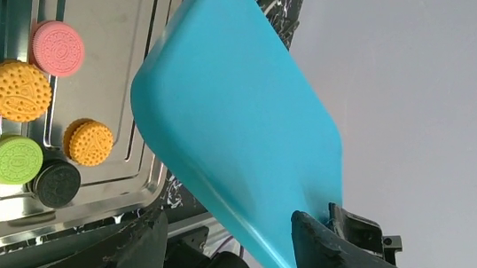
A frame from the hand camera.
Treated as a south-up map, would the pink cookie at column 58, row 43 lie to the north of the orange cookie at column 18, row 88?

No.

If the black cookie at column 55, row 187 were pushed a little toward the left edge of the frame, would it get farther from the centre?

Yes.

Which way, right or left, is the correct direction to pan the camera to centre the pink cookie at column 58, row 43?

Left.

